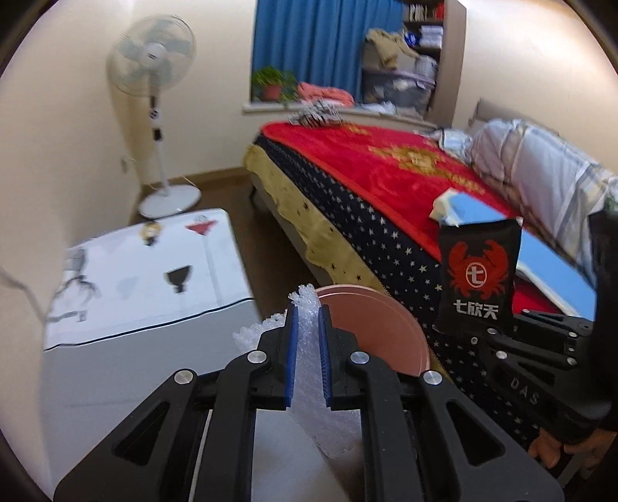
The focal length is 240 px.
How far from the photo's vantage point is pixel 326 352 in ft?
0.29

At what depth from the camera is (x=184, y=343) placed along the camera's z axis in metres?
0.30

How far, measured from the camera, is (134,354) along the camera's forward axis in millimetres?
267

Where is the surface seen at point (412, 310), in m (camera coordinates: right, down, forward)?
(0.178, 0.101, 0.377)

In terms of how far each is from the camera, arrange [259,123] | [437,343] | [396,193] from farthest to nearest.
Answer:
[259,123]
[396,193]
[437,343]

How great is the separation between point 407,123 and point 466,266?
2.27m

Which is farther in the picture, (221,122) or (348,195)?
(221,122)

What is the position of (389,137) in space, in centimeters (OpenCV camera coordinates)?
(36.7, -52.6, 96.2)

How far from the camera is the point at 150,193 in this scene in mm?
1248

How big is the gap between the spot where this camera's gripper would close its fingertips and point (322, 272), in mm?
514

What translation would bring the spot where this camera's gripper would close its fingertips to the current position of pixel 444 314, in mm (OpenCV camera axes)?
(100, 12, 21)

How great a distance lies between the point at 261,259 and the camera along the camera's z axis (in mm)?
1001

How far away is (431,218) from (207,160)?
145.9cm

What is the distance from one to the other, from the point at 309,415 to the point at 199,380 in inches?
2.90

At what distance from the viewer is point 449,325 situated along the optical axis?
0.479 ft

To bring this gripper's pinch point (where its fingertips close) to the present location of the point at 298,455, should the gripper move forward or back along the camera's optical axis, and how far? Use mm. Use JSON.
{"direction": "forward", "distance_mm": 69}

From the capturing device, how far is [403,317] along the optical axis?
38.9 cm

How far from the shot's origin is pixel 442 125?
205.9 cm

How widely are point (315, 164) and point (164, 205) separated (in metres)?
0.98

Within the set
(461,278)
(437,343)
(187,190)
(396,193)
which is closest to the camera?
(461,278)

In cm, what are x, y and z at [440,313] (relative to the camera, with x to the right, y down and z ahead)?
(9.8, 4.6, 15.6)

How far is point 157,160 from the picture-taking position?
1.20 meters

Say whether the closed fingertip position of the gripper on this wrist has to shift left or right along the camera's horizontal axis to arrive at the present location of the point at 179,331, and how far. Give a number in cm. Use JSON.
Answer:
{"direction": "left", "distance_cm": 20.3}

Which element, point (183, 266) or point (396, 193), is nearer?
point (183, 266)

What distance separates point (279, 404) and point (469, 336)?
128 mm

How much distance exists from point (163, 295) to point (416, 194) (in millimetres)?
528
